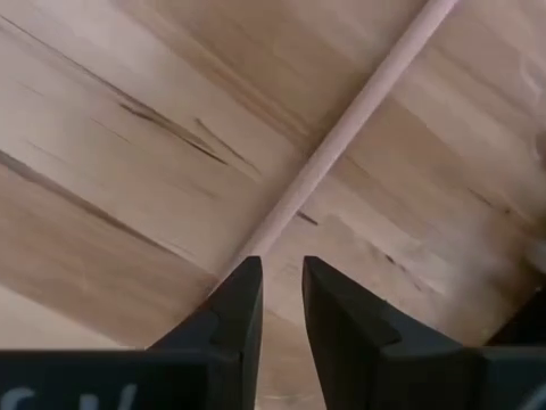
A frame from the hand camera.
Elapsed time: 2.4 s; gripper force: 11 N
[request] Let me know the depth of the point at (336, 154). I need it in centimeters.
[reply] 14.3 centimeters
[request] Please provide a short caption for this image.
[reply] Gripper above a wooden rod
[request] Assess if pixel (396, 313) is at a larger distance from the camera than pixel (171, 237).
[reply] Nope
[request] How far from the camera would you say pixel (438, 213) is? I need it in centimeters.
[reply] 15.7 centimeters
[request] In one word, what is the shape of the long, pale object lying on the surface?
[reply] Cylindrical
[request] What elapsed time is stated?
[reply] The stated elapsed time is 2.4 s.
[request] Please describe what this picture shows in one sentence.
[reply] A long, pale wooden rod lies diagonally across a wood-grained surface, with the two dark jaws of a gripper at the bottom of the view.
